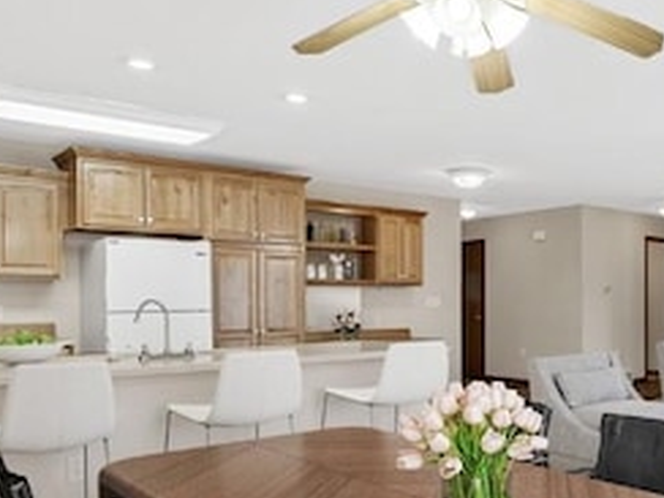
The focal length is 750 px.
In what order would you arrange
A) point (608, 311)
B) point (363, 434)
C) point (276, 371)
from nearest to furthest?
point (363, 434) < point (276, 371) < point (608, 311)

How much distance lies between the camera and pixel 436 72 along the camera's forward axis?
407 cm

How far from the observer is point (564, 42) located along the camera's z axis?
347 cm

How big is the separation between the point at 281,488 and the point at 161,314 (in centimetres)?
395

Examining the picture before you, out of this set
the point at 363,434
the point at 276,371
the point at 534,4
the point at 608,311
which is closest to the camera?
the point at 534,4

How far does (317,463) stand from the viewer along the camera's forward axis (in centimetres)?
252

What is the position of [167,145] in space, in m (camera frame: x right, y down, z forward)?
(-1.11, -0.74, 6.11)

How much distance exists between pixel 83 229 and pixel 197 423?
2.75m

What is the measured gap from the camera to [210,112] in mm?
5168

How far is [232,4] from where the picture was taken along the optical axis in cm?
335

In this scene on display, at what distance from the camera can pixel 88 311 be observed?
6258mm

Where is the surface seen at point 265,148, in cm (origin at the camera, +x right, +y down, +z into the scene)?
(-43, -76, 621)

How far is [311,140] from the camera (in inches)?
230

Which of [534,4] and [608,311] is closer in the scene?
[534,4]

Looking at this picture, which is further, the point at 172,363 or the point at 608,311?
the point at 608,311

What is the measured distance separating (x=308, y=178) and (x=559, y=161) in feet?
7.36

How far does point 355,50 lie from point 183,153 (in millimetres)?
2956

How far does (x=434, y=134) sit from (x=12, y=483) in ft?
13.2

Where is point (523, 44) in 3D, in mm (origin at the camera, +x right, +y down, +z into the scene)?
(932, -978, 3568)

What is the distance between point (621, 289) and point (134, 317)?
6163 mm

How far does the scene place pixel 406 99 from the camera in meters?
4.61

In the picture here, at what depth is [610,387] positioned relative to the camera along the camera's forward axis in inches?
213

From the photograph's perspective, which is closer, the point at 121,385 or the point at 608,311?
the point at 121,385
